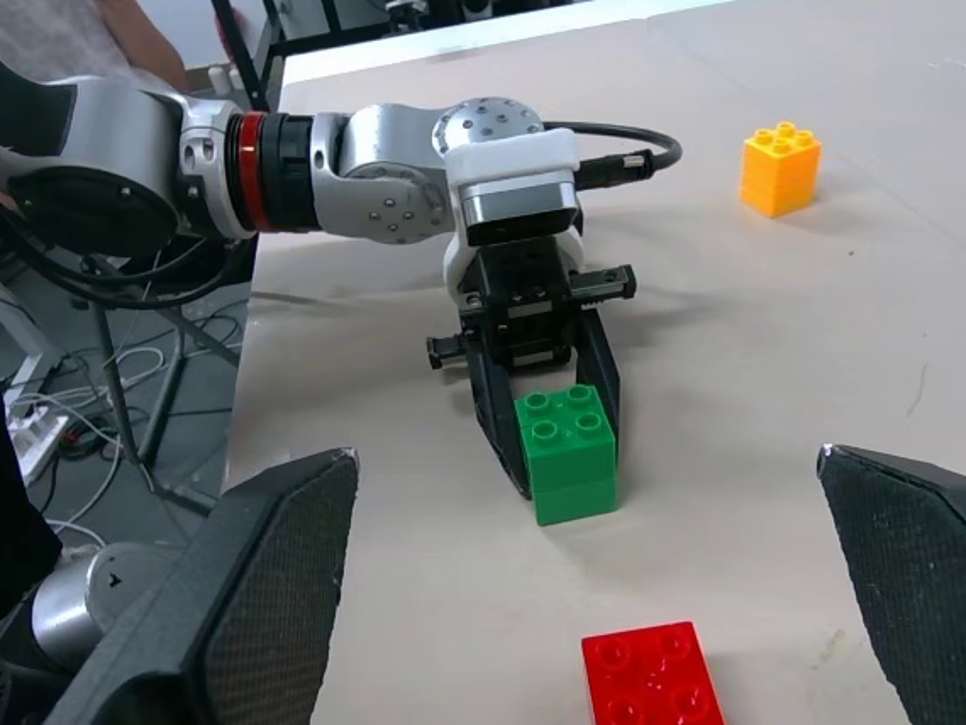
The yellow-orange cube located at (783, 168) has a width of 42 millimetres.
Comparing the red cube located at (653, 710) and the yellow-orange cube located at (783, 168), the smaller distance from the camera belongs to the red cube.
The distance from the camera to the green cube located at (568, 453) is 231 millimetres.
